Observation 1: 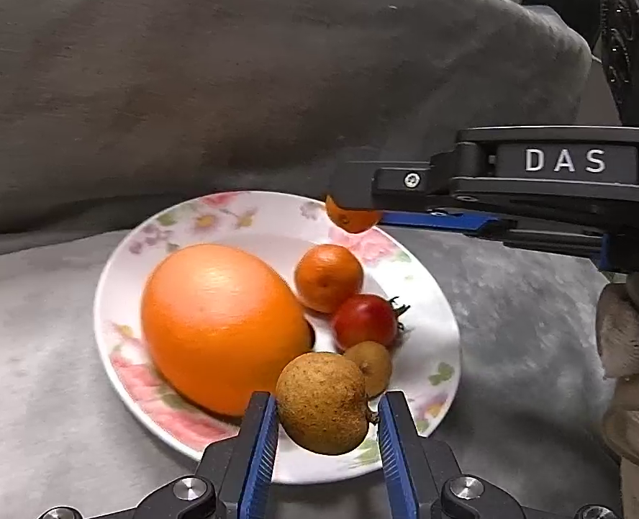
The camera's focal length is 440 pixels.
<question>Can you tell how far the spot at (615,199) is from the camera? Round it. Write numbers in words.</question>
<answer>Eight centimetres</answer>
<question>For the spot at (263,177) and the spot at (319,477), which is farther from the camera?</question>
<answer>The spot at (263,177)</answer>
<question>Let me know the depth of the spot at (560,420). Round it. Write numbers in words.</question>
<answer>Twenty-two centimetres</answer>
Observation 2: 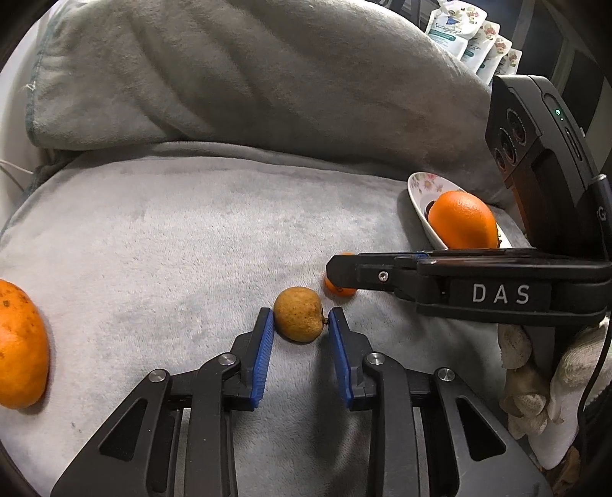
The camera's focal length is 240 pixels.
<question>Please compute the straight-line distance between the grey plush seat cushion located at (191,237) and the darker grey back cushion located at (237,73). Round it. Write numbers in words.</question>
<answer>Fourteen centimetres</answer>
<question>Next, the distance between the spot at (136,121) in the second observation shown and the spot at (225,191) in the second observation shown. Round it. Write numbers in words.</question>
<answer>Twelve centimetres</answer>
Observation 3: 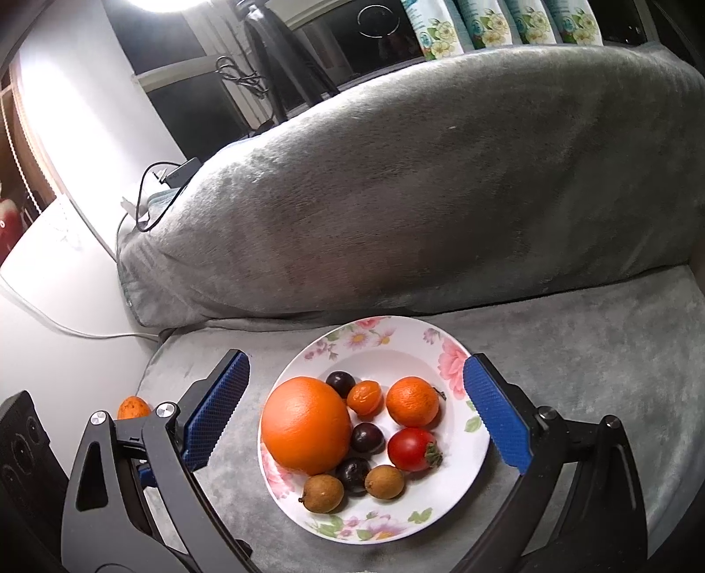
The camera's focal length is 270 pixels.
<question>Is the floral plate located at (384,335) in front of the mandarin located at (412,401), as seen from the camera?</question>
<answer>No</answer>
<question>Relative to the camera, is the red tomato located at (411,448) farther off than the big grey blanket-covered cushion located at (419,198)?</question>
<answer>No</answer>
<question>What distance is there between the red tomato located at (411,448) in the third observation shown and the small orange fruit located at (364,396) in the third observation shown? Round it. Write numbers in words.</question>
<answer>Six centimetres</answer>
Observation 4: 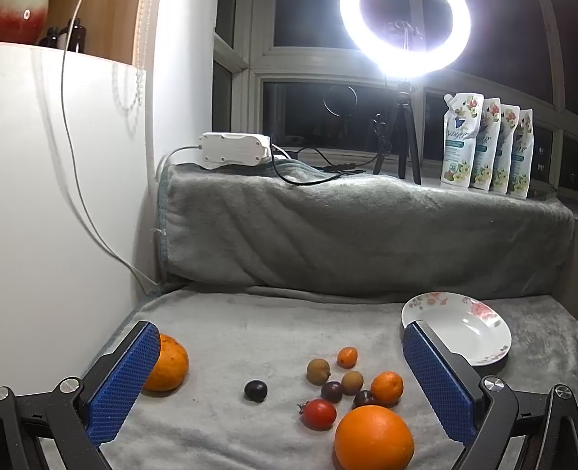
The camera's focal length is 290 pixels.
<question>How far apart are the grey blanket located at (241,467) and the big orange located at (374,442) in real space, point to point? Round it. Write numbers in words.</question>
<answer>Twelve centimetres</answer>
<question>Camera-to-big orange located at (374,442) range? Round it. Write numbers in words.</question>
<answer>Seventeen centimetres</answer>
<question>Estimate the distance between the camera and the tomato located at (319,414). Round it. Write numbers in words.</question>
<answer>Twenty-four centimetres</answer>
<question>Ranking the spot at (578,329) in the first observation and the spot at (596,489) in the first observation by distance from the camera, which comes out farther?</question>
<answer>The spot at (578,329) in the first observation</answer>
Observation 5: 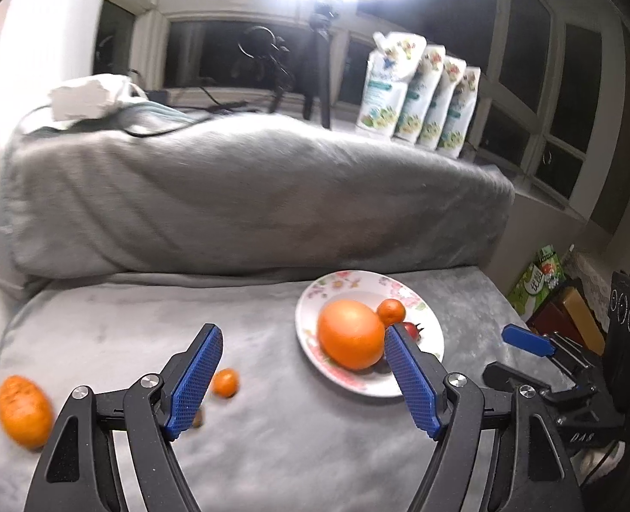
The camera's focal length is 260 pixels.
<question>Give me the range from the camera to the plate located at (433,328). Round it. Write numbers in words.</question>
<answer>Thirty centimetres</answer>
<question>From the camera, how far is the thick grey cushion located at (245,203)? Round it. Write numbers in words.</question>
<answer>Twenty-seven centimetres</answer>
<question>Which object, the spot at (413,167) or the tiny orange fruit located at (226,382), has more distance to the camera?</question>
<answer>The spot at (413,167)</answer>
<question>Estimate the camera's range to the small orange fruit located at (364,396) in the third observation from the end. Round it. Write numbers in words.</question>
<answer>Nineteen centimetres</answer>
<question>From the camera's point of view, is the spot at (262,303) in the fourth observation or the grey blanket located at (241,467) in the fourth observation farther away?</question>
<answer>The spot at (262,303) in the fourth observation</answer>
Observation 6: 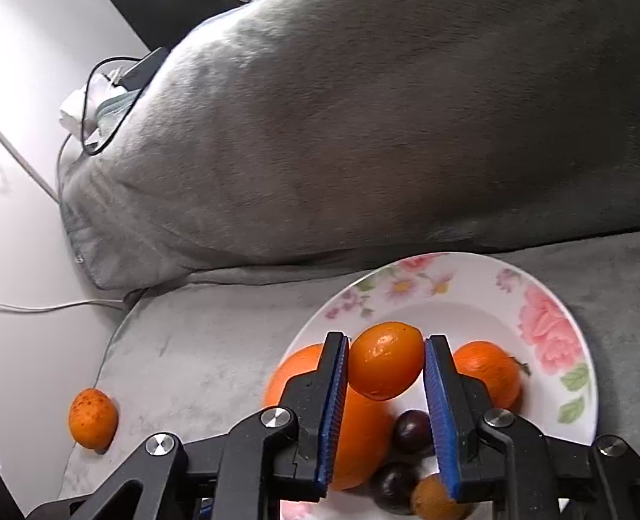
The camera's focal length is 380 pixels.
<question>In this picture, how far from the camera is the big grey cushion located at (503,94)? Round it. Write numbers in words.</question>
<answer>Fourteen centimetres</answer>
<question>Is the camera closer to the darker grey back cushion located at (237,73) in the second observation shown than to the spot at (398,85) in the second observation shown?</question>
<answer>Yes</answer>
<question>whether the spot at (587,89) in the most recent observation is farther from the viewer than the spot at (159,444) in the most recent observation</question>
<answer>Yes</answer>
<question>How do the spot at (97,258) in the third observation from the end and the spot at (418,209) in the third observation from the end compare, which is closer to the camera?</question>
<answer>The spot at (97,258) in the third observation from the end</answer>
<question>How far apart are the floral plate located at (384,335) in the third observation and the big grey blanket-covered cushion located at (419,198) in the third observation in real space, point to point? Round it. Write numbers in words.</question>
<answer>Eleven centimetres</answer>
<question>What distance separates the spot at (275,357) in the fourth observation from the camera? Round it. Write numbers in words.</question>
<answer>Thirty-four centimetres</answer>
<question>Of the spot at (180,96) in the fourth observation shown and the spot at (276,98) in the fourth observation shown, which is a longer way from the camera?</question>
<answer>The spot at (276,98) in the fourth observation shown</answer>
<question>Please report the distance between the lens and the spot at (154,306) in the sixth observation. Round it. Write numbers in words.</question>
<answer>Forty-seven centimetres</answer>
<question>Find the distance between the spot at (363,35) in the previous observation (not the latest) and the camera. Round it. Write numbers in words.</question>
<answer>Seventy-five centimetres</answer>
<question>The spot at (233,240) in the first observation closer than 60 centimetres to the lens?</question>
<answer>Yes</answer>
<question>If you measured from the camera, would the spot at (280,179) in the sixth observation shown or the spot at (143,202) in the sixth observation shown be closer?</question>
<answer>The spot at (280,179) in the sixth observation shown</answer>
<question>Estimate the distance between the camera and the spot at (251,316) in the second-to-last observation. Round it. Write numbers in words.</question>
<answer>Thirty centimetres</answer>
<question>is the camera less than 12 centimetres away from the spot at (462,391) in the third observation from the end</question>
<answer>Yes</answer>
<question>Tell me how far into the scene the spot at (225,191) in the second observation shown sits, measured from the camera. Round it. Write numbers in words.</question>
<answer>Eighteen centimetres</answer>
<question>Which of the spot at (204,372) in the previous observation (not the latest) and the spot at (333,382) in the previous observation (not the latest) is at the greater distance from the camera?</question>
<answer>The spot at (333,382) in the previous observation (not the latest)</answer>
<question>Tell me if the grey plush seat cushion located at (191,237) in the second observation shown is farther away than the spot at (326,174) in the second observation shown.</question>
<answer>No</answer>
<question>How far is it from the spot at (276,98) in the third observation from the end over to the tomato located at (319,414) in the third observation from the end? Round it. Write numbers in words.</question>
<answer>One hundred seventeen centimetres</answer>
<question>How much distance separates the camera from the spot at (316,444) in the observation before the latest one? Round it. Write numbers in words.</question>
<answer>Nineteen centimetres</answer>
